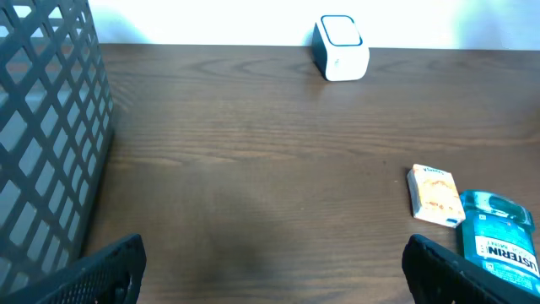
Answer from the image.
Edge to edge, how wide is the small orange box at x=435, y=196? Use inches.
2.3
If I'm looking through this camera, how far away is the mouthwash bottle at x=499, y=241? Use inches.
11.3
Give me the direct distance from the mouthwash bottle at x=499, y=241 to the scanner at x=341, y=48. Use inches.
14.5
